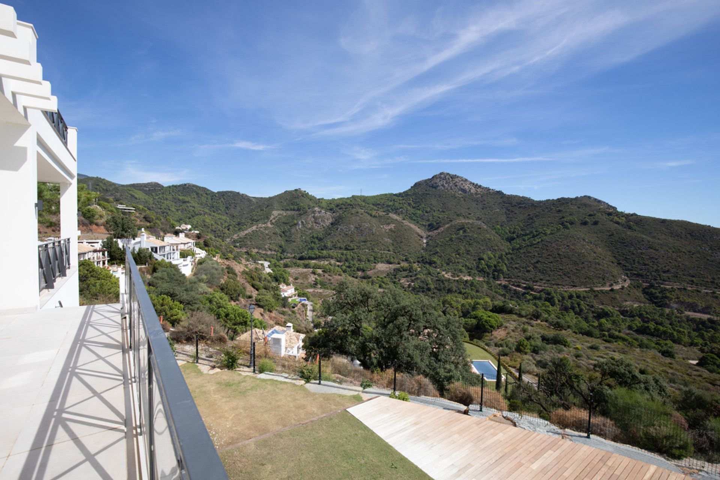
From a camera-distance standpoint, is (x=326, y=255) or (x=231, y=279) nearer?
(x=231, y=279)

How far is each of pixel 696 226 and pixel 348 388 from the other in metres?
63.1

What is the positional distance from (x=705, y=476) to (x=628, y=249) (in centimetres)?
5124

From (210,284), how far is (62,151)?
2521 cm

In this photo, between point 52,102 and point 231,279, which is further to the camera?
point 231,279

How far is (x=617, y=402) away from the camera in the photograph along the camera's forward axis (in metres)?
9.72

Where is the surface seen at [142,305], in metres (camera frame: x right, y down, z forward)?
(-1.07, 0.32, 1.60)

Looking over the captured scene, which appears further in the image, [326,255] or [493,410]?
[326,255]

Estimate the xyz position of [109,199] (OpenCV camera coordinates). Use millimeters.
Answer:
(-34184, -5548, 44281)

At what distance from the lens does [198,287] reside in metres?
24.2

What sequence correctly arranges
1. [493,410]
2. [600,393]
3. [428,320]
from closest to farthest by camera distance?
[493,410], [600,393], [428,320]

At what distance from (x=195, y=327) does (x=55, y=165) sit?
27.4 feet

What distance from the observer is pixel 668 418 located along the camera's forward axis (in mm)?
8289

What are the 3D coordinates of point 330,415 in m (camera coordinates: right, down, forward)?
(-0.65, 3.81, 7.07)

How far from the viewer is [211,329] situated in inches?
491

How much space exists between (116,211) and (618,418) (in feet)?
140

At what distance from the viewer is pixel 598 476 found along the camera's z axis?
226 inches

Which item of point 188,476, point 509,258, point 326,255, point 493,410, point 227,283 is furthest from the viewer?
point 326,255

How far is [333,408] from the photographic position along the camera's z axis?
294 inches

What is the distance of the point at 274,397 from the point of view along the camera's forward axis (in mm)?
7645

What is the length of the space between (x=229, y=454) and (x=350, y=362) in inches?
412

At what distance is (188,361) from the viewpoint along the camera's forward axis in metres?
9.30

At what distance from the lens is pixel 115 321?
4.26m
